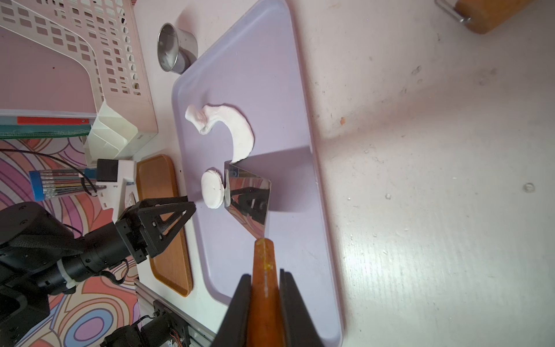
How do the blade at pixel [249, 195] and point [103, 217] compare, which is closer to the camera? Format: JSON

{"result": "blade at pixel [249, 195]"}

the depth at point [317, 264], in cm? Format: JSON

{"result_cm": 22.7}

How big is the depth gap between point [143, 289] and point [446, 116], in cm? Format: JSON

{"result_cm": 53.1}

Of point [319, 225] and point [250, 268], which has the smaller depth? Format: JSON

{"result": "point [319, 225]"}

For the log: distance between the blade at pixel [249, 195] and point [131, 334], in cm? Format: JSON

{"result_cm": 51.4}

How far are point [446, 116] and point [143, 289] from each other, in cm? Format: JSON

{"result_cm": 88.4}

